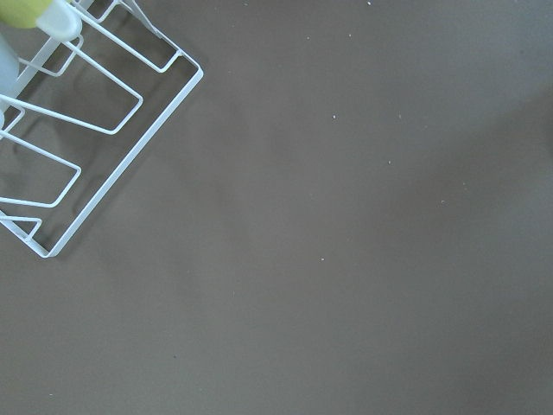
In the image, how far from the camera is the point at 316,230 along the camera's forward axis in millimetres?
371

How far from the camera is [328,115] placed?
37.3 cm

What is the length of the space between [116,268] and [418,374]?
0.971ft

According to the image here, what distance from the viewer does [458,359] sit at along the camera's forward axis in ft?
1.20

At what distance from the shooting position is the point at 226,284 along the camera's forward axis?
1.225ft

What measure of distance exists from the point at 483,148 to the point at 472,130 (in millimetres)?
19

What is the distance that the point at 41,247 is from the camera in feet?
1.23

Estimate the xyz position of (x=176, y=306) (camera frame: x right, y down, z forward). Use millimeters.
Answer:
(-93, 90, 375)

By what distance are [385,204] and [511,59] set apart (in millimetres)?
177

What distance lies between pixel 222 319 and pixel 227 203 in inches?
4.23

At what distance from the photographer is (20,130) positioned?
383 millimetres

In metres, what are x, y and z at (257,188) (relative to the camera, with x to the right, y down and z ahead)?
(-0.018, -0.019, 0.374)

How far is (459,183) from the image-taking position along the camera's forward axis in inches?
14.48

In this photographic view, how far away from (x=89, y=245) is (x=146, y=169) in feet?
0.29

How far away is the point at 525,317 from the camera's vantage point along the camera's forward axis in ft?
1.19

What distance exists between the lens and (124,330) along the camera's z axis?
1.233ft

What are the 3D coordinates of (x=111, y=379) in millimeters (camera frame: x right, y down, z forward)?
(-154, 159, 376)

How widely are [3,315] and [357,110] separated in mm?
386
